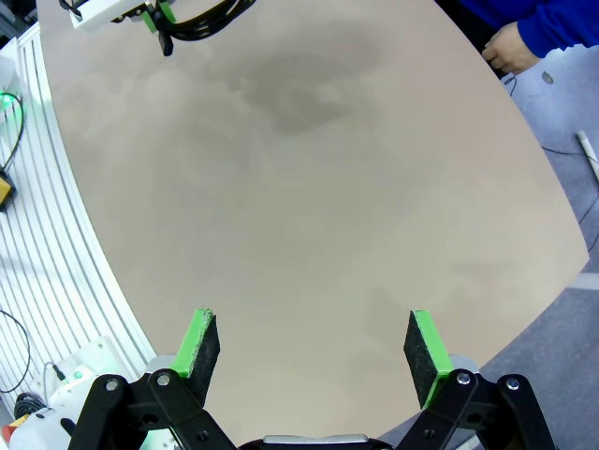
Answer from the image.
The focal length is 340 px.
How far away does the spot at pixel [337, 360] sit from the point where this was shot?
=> 37.9 cm.
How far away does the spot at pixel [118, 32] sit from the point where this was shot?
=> 41.0 cm.
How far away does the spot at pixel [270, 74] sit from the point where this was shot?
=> 40.5 cm.
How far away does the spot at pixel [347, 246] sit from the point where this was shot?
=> 38.9 cm.
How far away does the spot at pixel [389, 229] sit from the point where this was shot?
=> 39.2 cm.
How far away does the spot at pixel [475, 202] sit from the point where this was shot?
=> 39.6 cm.
